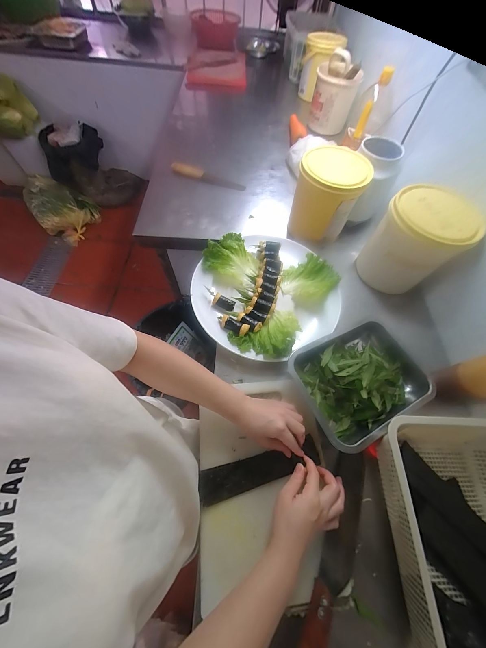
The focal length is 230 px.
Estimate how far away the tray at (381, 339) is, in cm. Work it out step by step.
Opposite edges: (306, 345), (374, 442)
Actual span: about 23.5 cm
Apparent span = sqrt((374 - 306)^2 + (442 - 345)^2) = 118 px
Distance from the camera = focal length * actual span / apparent span = 230 * 23.5 / 118 = 45.8 cm
